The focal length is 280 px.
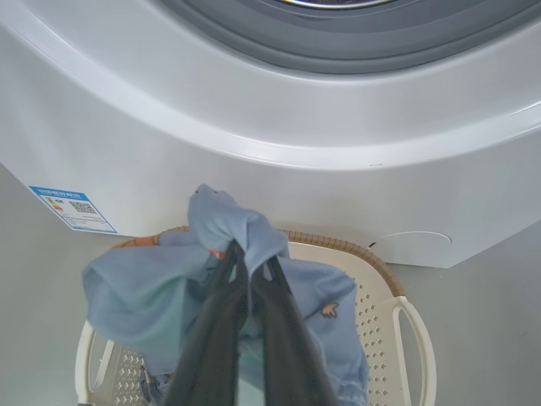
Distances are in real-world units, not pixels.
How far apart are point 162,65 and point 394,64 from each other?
15.1cm

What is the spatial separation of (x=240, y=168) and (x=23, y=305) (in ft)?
1.140

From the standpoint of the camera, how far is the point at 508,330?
0.400 m

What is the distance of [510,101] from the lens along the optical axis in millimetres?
190

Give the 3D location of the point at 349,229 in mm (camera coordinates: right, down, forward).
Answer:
(95, 33, 339)

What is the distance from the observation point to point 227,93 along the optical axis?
199 mm

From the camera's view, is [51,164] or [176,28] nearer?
[176,28]

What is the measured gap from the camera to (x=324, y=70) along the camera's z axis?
182mm

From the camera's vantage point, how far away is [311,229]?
343 millimetres

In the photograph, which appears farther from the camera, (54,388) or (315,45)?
(54,388)

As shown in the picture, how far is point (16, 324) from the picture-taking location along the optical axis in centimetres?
32.5

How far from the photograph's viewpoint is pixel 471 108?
0.198m

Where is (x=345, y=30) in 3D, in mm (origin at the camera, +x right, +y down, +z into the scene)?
(45, -104, 165)

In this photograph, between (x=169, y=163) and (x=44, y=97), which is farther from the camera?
(x=169, y=163)

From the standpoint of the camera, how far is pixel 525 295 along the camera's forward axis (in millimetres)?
432

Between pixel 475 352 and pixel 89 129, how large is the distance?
0.522m

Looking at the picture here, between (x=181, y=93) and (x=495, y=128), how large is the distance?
22.9 cm

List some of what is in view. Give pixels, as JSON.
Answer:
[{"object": "clothes", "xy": [146, 287]}]
